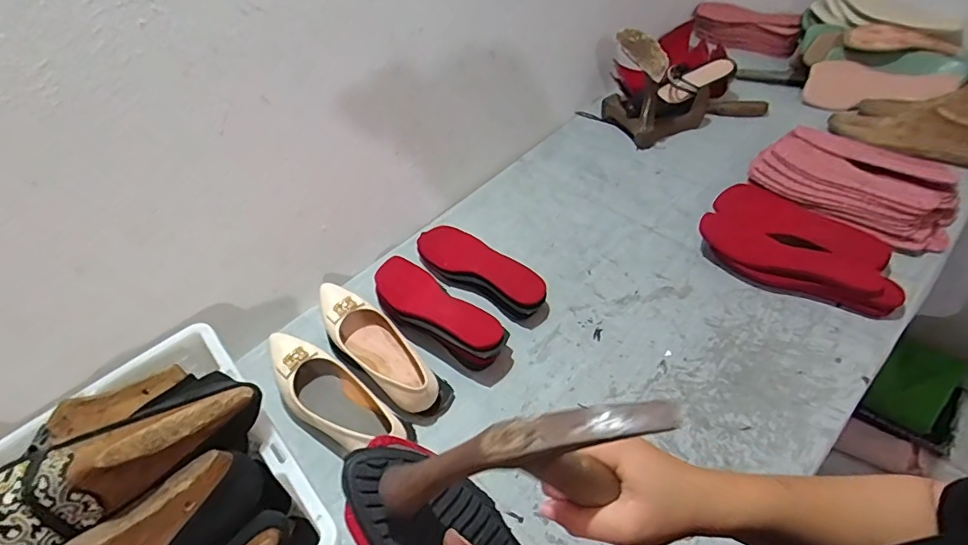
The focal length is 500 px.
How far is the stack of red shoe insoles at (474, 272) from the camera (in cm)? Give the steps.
Opposite edges: (419, 236), (544, 303)
Actual span across the line of sight ≈ 22.6 cm
Apparent span = √((544 - 419)² + (303 - 236)²) = 142 px
Depth = focal length · actual span / apparent span = 500 · 22.6 / 142 = 79.6 cm
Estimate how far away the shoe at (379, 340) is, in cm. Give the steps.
Opposite edges: (319, 288), (435, 403)
Actual span across the line of sight ≈ 23.1 cm
Apparent span = √((435 - 319)² + (403 - 288)²) = 163 px
Depth = focal length · actual span / apparent span = 500 · 23.1 / 163 = 70.9 cm
